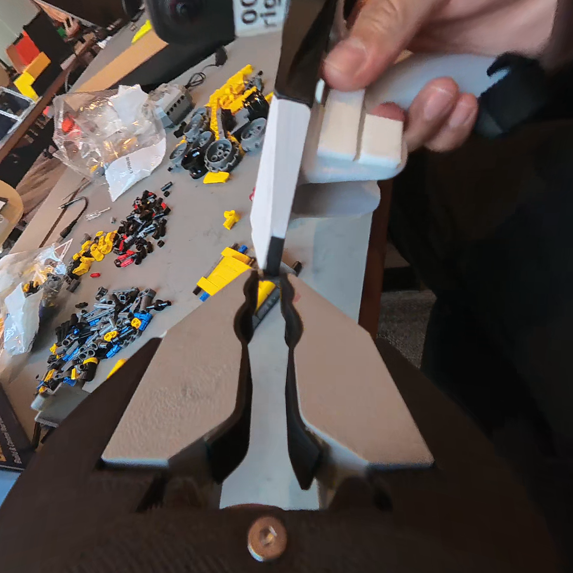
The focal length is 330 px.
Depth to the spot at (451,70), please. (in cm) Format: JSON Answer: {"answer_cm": 16.7}
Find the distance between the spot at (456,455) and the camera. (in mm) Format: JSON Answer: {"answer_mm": 65}
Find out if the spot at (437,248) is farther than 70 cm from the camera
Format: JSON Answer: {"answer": false}
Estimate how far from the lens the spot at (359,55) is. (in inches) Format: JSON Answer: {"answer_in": 5.3}
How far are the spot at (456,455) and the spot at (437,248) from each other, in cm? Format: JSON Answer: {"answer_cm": 31.3}
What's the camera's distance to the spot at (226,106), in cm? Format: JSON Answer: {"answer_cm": 43.0}
